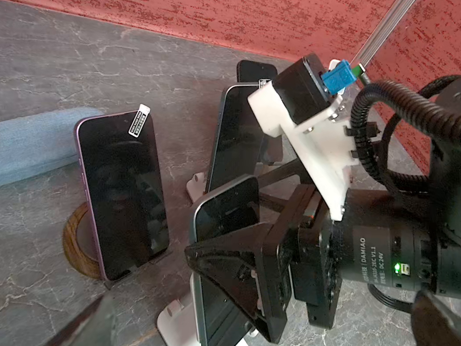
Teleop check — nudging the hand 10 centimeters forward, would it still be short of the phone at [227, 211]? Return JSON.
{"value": true}
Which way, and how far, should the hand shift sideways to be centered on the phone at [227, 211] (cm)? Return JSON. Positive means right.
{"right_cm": -2.6}
